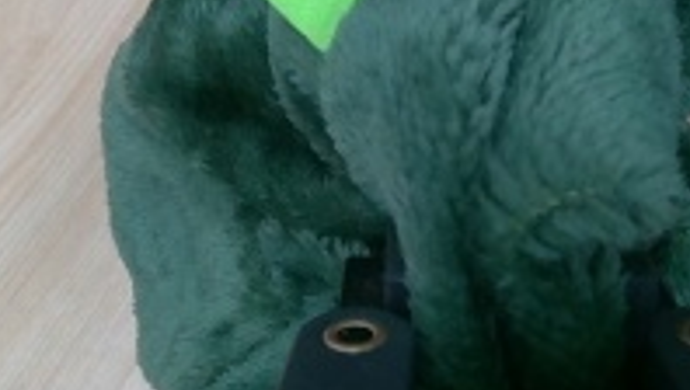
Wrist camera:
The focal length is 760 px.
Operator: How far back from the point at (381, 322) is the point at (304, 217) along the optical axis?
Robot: 4.9 cm
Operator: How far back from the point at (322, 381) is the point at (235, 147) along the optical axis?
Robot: 6.6 cm
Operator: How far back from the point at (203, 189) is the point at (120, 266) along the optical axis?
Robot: 16.6 cm
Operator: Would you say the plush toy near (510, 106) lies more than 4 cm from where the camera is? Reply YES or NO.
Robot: YES
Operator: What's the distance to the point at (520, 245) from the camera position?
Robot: 7.6 cm
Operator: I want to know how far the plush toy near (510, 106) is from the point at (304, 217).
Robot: 5.8 cm
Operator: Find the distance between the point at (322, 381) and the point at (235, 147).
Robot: 7.2 cm
